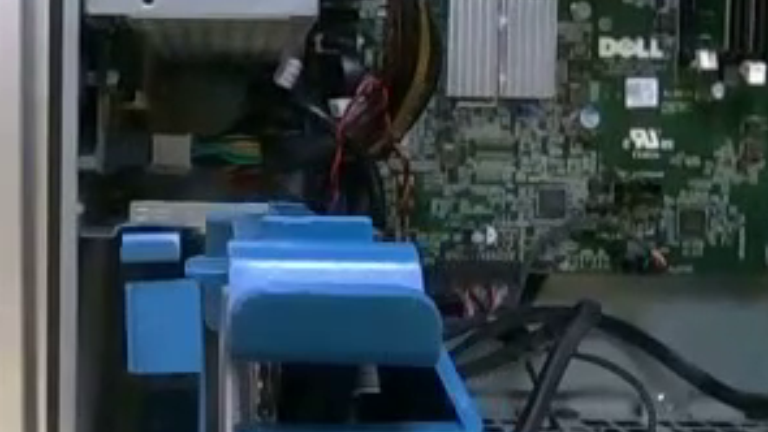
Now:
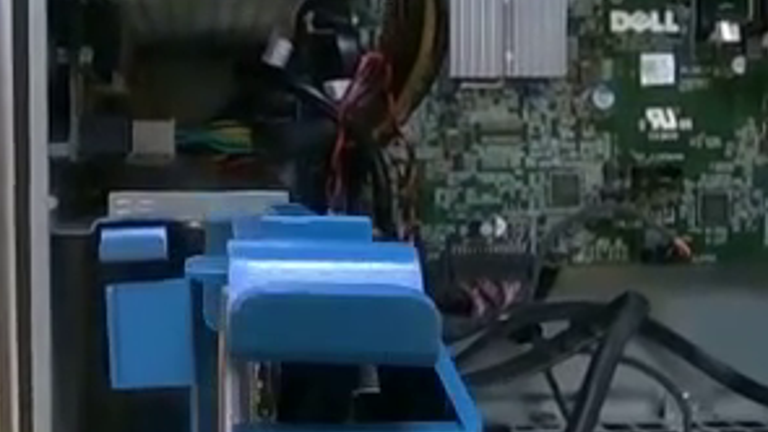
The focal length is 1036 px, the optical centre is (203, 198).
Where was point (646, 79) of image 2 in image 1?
[631, 101]
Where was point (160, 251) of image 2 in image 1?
[173, 254]
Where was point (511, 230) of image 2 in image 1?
[501, 239]
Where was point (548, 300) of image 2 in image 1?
[533, 304]
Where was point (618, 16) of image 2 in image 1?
[606, 43]
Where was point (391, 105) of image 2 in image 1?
[388, 124]
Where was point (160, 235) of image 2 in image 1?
[174, 240]
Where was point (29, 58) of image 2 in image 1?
[63, 83]
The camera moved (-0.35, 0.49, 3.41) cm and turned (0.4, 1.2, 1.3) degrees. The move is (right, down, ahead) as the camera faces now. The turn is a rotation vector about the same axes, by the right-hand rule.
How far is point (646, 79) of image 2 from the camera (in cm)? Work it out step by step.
Same point in image 1: (631, 101)
Lens distortion: small
Without the rotation = (631, 101) rotated by (-0.4, -1.2, -1.3) degrees = (603, 100)
Shift in x = 603 - 646 = -43 px
Pixels from centre = 603 - 203 = 400 px
Depth = (focal length * move right - pixels from centre * move ahead) / shift = (1036 * (-0.35) - 400 * 3.41) / (-43) = (-362.6 - 1364) / (-43) = -1726.6 / (-43) = 40.2 cm
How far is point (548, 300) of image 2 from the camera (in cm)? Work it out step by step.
Same point in image 1: (533, 304)
Lens distortion: small
Without the rotation = (533, 304) rotated by (-0.4, -1.2, -1.3) degrees = (512, 303)
Shift in x = 512 - 548 = -36 px
Pixels from centre = 512 - 203 = 309 px
Depth = (focal length * move right - pixels from centre * move ahead) / shift = (1036 * (-0.35) - 309 * 3.41) / (-36) = (-362.6 - 1053.69) / (-36) = -1416.29 / (-36) = 39.3 cm
